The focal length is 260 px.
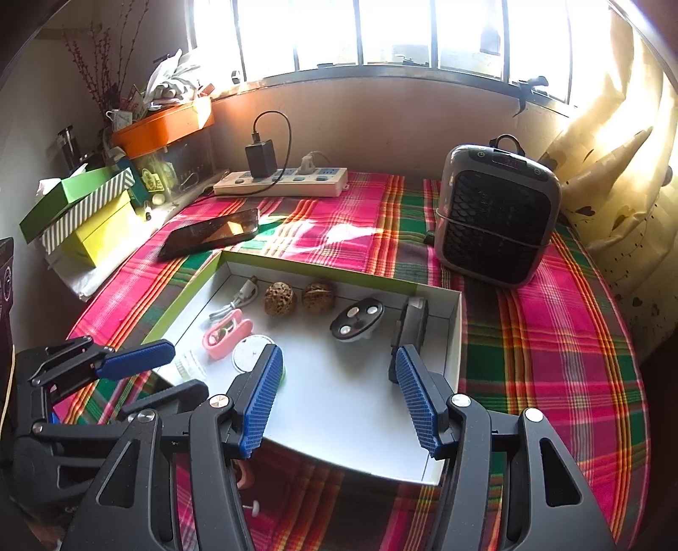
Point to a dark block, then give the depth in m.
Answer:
(413, 322), 0.186 m

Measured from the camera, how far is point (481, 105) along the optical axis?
1.085 feet

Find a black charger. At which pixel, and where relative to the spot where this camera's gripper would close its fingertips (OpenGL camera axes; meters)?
(262,159), offset (-0.132, 0.254, -0.277)

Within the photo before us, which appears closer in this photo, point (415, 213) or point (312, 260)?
point (312, 260)

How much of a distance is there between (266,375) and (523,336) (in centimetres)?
22.4

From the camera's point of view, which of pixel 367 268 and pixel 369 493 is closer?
pixel 369 493

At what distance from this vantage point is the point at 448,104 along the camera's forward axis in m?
0.356

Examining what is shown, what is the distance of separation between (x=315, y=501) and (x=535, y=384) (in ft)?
0.627

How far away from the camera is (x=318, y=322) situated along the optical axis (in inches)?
8.84

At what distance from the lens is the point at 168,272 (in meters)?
0.299

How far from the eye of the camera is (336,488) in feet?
0.426

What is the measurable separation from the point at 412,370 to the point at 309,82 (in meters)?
0.547

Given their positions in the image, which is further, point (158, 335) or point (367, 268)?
point (367, 268)

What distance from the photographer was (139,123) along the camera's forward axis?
33.9 cm

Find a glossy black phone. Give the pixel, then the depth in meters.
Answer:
[210,233], 0.335 meters

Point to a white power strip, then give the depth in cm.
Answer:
(282, 180), 41.2 cm

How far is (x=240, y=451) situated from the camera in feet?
0.202

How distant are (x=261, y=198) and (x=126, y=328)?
0.304m

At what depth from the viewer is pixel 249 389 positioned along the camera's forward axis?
84mm

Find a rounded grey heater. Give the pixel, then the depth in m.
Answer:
[498, 216], 0.191 m

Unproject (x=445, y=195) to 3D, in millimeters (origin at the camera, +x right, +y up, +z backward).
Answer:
(100, 83, -218)

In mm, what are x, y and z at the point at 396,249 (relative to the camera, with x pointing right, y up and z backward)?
(68, 39, -291)

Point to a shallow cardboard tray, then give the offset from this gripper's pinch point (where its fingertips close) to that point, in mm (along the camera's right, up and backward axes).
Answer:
(456,339), offset (84, -3, -42)
